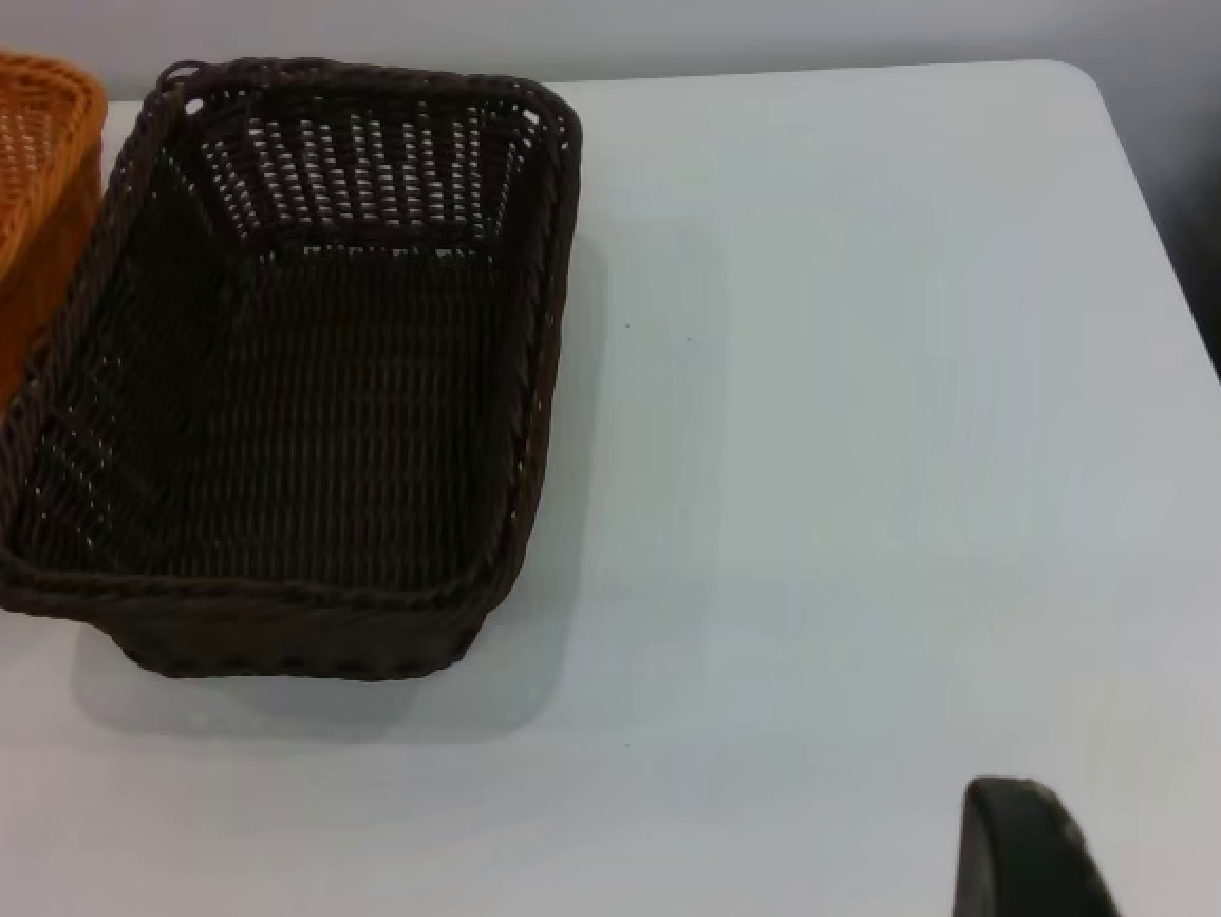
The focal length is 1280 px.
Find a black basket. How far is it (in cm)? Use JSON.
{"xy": [296, 362], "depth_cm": 63.1}
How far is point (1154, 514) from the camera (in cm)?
57.5
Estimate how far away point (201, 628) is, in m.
0.48
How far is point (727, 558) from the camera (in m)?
0.56
